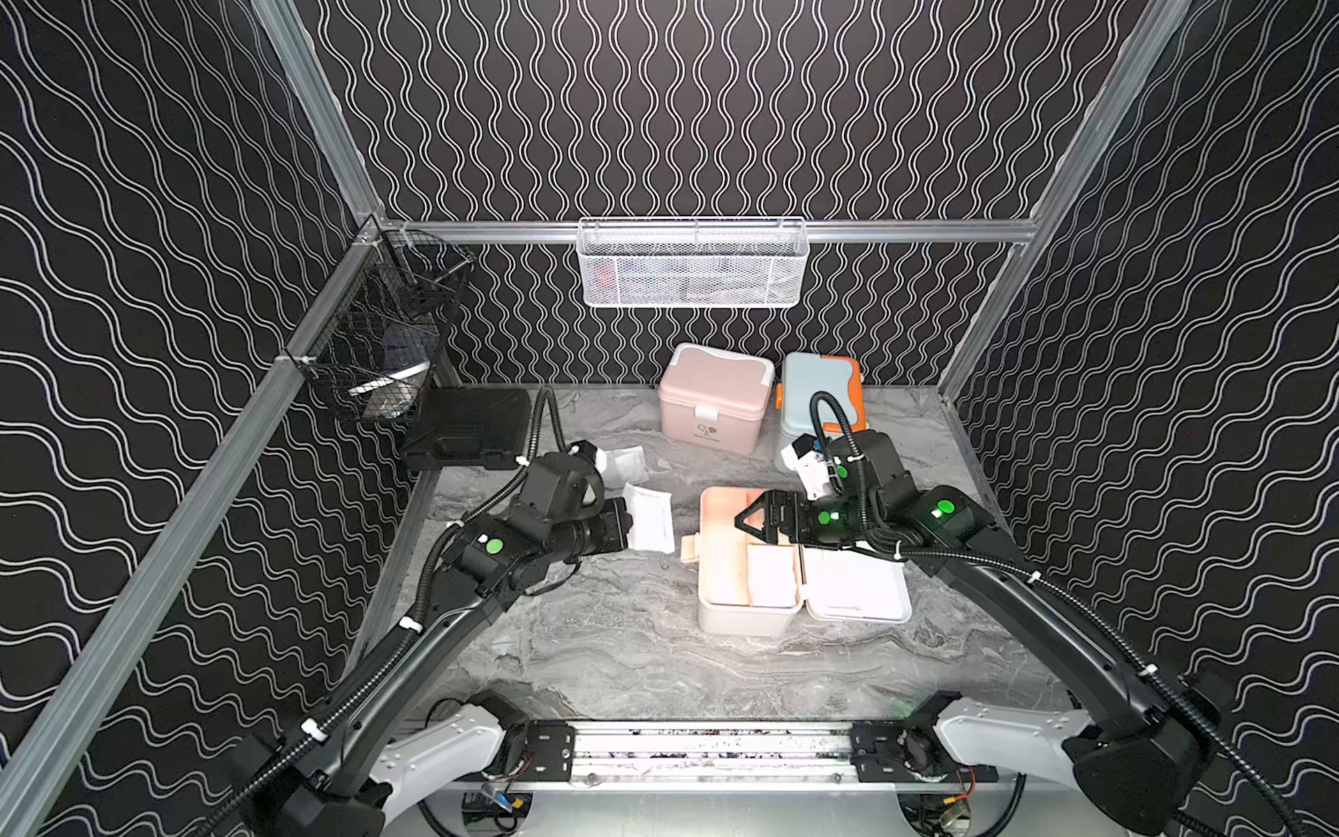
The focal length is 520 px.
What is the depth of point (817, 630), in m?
0.879
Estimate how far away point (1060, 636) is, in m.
0.438
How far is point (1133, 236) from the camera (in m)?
0.766
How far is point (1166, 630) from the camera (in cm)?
69.3
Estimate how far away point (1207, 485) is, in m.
0.637
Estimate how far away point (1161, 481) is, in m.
0.698
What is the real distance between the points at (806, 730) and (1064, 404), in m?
0.693
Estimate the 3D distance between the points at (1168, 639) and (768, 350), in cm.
81.8
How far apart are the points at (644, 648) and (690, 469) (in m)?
0.374
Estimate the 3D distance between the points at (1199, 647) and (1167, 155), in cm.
65.0
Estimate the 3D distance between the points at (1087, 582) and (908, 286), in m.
0.623
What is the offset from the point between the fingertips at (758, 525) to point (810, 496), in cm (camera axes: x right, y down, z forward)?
5.3, -4.8, -7.5
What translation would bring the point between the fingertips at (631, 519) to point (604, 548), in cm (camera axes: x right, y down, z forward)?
-2.5, 2.1, -9.8
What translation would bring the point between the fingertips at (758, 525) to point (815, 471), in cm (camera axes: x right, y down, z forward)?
6.5, -7.9, -5.8
